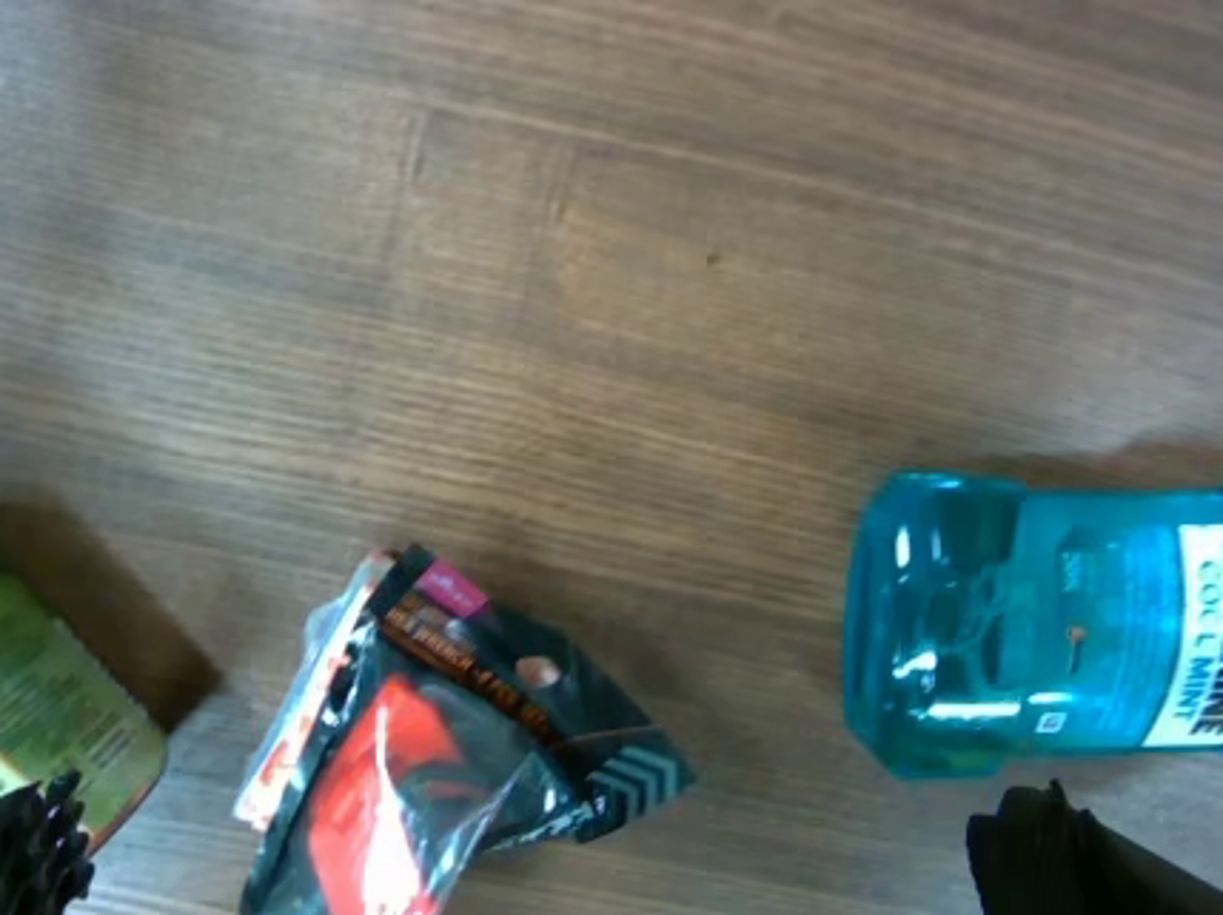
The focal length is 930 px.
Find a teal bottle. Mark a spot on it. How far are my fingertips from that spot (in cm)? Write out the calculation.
Where the fingertips would meet: at (516, 842), depth ~ 9.5 cm
Teal bottle: at (1084, 622), depth ~ 21.9 cm
Forward = object depth - fingertip depth = 21.9 - 9.5 = 12.4 cm
Right of the fingertips ~ 13.4 cm
Down from the fingertips ~ -0.8 cm
Straight-line distance = sqrt(forward**2 + right**2 + down**2) = sqrt(12.4**2 + 13.4**2 + (-0.8)**2) = 18.3 cm
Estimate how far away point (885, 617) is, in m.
0.223
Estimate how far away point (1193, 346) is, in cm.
24.3
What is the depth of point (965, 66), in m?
0.226
